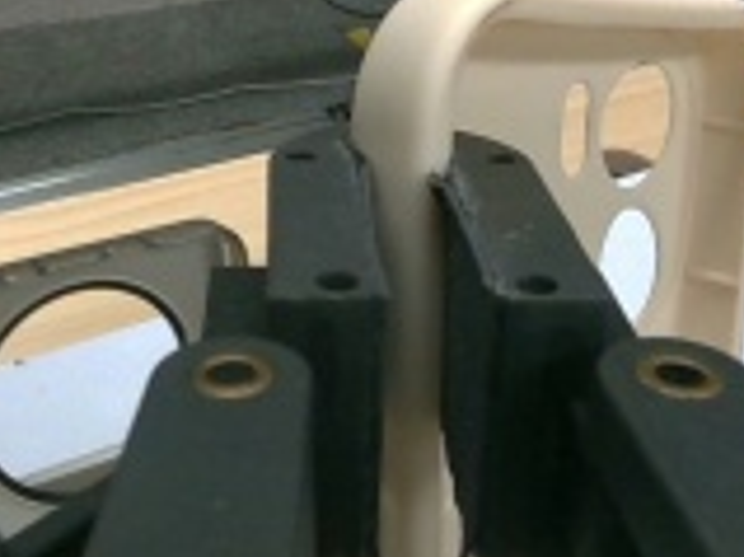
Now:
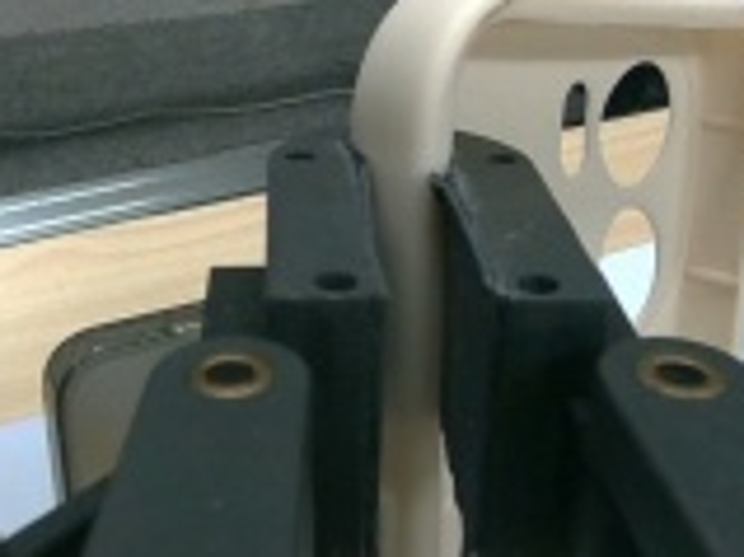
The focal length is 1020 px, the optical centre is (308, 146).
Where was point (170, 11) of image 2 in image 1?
[88, 10]
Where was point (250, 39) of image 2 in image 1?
[168, 36]
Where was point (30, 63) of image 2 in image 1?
out of view
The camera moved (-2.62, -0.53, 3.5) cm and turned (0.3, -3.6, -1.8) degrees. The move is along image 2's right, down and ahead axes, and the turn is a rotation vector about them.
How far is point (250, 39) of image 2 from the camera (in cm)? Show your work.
Same point in image 1: (168, 36)
Lens distortion: small
Without the rotation = (168, 36) rotated by (-0.3, 3.6, 1.8) degrees = (236, 39)
Shift in x = 236 - 250 = -14 px
Pixels from centre = 236 - 308 = -72 px
Depth = (focal length * move right - pixels from centre * move ahead) / shift = (1020 * (-2.62) - (-72) * 3.5) / (-14) = (-2672.4 - (-252)) / (-14) = -2420.4 / (-14) = 172.9 cm
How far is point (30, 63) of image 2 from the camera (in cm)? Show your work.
Same point in image 1: out of view, so can't triangulate
Depth ~ 160.6 cm
